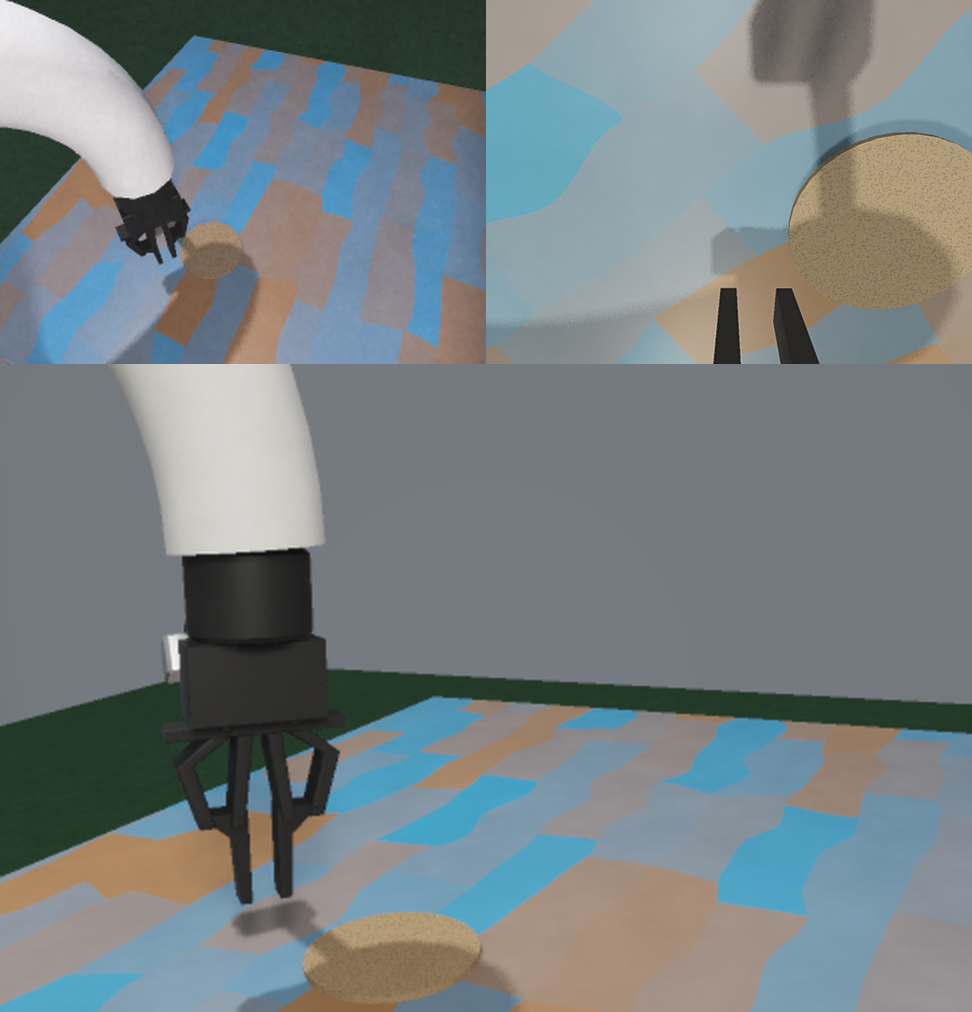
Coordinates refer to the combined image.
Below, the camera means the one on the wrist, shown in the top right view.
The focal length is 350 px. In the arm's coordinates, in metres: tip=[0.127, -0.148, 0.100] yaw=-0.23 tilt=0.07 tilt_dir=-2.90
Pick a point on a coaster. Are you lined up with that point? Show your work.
Coaster: at (885, 221)
Spot straight below the gripper: (753, 228)
Offset right in the picture ~ 0.063 m
Offset up in the picture ~ 0.010 m
Picture right, in the arm's axes = (cos(yaw), sin(yaw)) = (cos(-0.23), sin(-0.23)) = (0.974, -0.228)
Picture up, in the arm's axes = (-sin(yaw), cos(yaw)) = (0.228, 0.974)
Move = offset right * picture right + offset up * picture up = 0.063 * (0.974, -0.228) + 0.010 * (0.228, 0.974) = (0.064, -0.005) m
Goal = tip + move = (0.127, -0.148) + (0.064, -0.005) = (0.191, -0.153) m
Length of the move = sqrt(0.064**2 + (-0.005)**2) = 0.064 m
Lined up (within 0.02 m)? 0.064 >= 0.02, so no
